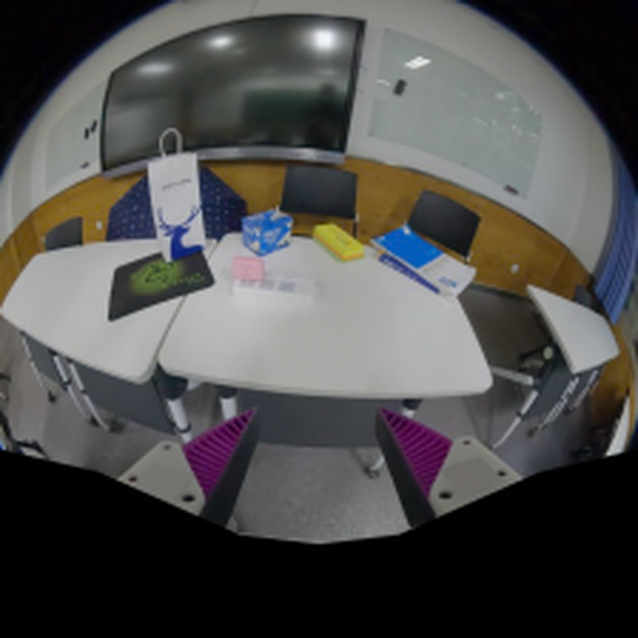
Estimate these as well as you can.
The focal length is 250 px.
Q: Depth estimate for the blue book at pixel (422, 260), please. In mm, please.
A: 713 mm
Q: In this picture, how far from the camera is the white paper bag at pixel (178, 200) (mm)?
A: 503 mm
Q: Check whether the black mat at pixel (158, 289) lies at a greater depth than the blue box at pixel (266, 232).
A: no
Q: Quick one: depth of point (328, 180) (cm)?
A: 126.9 cm
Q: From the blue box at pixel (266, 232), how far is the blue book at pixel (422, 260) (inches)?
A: 18.6 in
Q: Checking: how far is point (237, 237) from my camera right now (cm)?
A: 72.0 cm
